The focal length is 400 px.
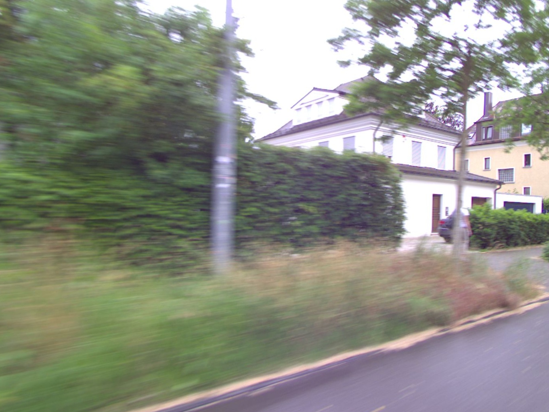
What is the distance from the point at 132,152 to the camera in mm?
7571

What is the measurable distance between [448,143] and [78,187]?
2340cm

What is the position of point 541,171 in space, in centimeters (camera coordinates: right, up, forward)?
(2434, 303, 3504)

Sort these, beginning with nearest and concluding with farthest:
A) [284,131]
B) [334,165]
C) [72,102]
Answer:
[72,102] → [334,165] → [284,131]

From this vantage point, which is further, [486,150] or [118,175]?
[486,150]

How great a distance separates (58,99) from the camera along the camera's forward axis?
24.6 feet

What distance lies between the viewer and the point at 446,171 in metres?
23.4

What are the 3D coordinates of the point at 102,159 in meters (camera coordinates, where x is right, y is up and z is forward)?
(-3.12, 0.82, 7.53)

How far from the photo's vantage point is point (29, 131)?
6.47 metres

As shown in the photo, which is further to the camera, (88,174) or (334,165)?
(334,165)

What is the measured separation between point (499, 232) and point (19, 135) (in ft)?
48.2

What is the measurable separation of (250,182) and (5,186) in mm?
4043

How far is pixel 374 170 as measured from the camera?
10.6 meters

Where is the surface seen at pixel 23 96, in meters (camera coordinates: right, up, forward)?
(-4.51, 1.91, 7.59)

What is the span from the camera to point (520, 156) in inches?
1440

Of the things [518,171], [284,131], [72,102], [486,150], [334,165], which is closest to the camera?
[72,102]

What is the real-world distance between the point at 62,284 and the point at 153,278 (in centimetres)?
143

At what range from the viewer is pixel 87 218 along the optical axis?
21.8ft

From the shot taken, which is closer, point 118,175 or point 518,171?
point 118,175

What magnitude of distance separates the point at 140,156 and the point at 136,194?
1.90 meters

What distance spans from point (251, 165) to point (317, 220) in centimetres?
191

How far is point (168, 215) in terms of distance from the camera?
7.30 meters

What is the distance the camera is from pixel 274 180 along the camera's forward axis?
9.06 meters
